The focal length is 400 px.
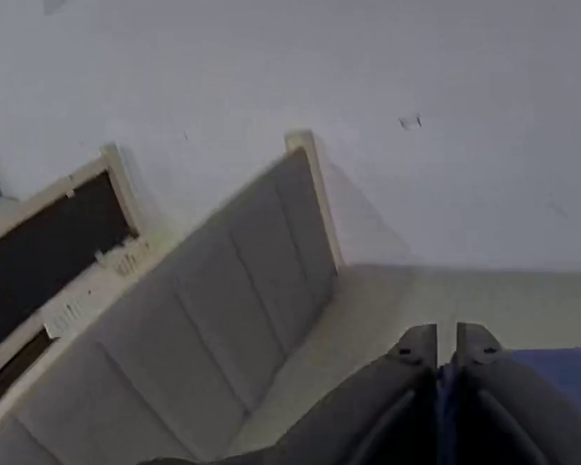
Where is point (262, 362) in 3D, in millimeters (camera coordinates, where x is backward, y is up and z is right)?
(-834, -269, -71)

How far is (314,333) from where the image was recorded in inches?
37.22

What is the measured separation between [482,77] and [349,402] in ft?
2.52

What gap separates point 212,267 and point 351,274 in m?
0.48

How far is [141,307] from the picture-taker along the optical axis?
1.993 ft

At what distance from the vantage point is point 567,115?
614mm

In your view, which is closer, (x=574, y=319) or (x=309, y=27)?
(x=574, y=319)

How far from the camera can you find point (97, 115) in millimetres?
1484

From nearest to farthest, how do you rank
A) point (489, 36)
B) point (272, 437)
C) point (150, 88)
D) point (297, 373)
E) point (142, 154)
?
1. point (489, 36)
2. point (272, 437)
3. point (297, 373)
4. point (150, 88)
5. point (142, 154)

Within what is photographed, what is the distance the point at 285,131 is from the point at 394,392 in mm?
972

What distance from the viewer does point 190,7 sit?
3.207 ft

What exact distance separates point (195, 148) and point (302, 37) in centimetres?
53.7

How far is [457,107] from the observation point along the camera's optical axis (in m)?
0.74

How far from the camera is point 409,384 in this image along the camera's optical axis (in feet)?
0.28

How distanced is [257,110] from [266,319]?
52.2 cm

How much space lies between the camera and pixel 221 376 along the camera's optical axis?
73.2cm

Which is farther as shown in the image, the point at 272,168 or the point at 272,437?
the point at 272,168

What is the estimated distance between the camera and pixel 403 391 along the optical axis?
82 mm

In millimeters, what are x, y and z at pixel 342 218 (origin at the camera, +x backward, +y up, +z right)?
(-1060, 37, 136)

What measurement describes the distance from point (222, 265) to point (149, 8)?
82.8 centimetres

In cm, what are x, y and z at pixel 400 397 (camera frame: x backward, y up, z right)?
(-8.1, -3.6, 2.1)

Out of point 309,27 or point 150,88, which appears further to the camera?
point 150,88

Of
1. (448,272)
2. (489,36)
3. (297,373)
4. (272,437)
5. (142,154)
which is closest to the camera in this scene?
(489,36)
